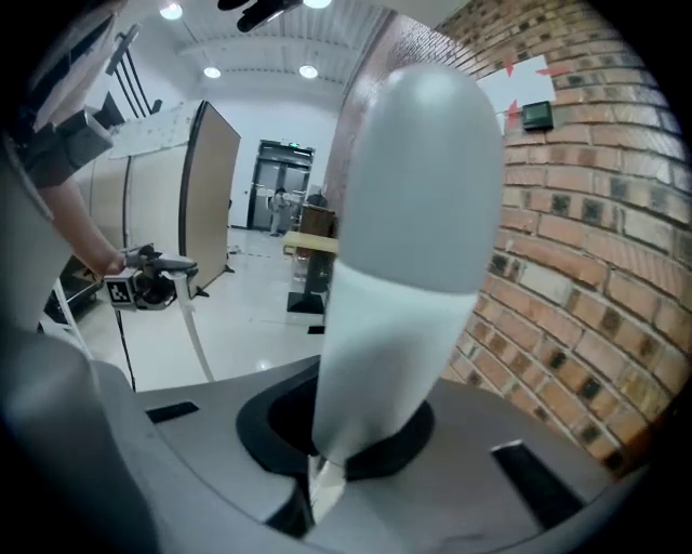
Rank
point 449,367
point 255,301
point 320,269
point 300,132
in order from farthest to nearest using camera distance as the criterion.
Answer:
point 300,132 > point 320,269 > point 255,301 > point 449,367

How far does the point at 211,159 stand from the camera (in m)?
1.10

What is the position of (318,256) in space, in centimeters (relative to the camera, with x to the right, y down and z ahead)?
(-24.7, -19.1, 174.2)

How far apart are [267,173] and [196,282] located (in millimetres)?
5106

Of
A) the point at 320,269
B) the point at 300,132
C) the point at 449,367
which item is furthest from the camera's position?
the point at 300,132

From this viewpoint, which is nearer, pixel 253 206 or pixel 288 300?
pixel 288 300

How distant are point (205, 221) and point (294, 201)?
13.512 feet

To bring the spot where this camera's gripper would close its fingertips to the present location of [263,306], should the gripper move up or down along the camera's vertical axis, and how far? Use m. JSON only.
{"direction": "down", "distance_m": 0.268}

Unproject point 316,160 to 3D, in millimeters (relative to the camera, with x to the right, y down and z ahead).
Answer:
(-868, -3965, 4966)

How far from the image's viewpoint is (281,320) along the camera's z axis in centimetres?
140.4

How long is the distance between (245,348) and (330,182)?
3706mm

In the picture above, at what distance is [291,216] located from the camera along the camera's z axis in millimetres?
5092

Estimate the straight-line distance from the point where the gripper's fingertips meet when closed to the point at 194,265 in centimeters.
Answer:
33.2

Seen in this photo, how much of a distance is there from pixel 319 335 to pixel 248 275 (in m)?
1.41

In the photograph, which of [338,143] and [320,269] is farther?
[338,143]

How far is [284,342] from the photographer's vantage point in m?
1.18

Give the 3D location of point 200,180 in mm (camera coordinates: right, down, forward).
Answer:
(-1249, -840, 1055)

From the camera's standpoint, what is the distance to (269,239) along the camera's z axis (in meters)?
4.33

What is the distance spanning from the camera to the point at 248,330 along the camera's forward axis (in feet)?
3.86

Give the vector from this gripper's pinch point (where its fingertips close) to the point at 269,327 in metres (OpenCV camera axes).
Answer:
(-0.602, 0.395, 1.183)

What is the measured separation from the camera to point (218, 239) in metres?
1.68

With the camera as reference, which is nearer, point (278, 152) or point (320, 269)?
point (320, 269)

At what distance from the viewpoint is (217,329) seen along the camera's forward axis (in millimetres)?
1077

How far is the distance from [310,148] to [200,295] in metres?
5.73

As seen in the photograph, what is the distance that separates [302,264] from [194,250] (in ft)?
3.77

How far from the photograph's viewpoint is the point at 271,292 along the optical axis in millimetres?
1815

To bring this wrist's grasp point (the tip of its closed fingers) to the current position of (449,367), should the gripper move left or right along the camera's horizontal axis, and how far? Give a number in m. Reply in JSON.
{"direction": "right", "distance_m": 0.339}
